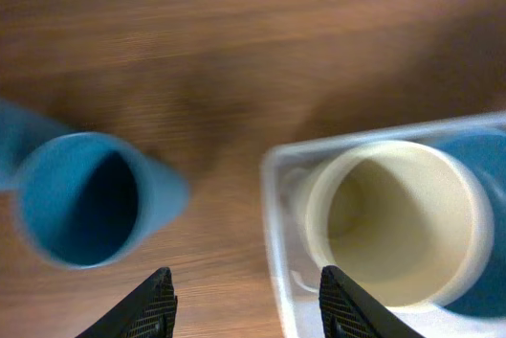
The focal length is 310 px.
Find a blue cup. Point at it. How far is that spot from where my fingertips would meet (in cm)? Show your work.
Where the fingertips would meet: at (247, 283), depth ≈ 9.5 cm
Blue cup: at (101, 194), depth ≈ 31.4 cm
Forward = object depth - fingertip depth = 31.4 - 9.5 = 21.9 cm
Right of the fingertips ≈ -15.0 cm
Down from the fingertips ≈ -1.2 cm
Total distance = √(forward² + right² + down²) = √(21.9² + (-15.0)² + (-1.2)²) = 26.6 cm
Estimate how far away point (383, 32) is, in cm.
37.6
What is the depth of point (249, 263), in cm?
36.8
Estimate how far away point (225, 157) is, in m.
0.38
